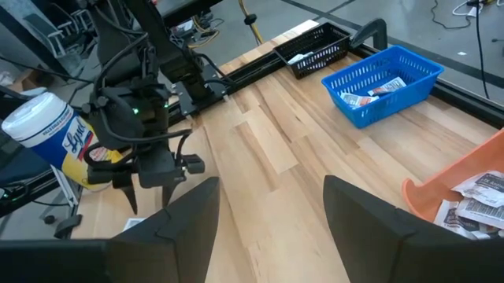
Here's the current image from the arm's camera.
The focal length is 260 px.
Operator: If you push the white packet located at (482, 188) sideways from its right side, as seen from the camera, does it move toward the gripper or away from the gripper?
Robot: toward the gripper
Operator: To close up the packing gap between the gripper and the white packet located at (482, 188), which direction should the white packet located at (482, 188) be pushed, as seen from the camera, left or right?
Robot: left
